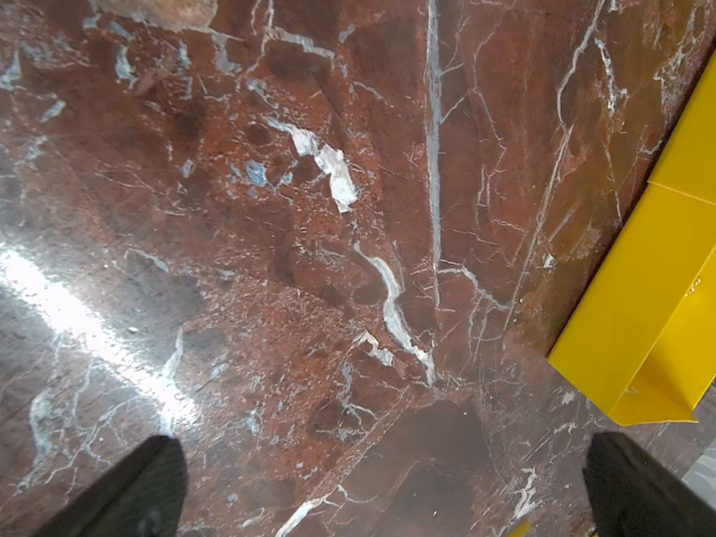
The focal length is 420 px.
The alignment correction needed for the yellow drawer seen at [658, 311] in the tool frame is 193 mm right and 101 mm down.
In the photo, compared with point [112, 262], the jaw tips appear lower.
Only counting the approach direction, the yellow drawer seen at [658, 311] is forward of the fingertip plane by 173 mm.
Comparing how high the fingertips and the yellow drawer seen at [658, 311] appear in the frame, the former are lower.
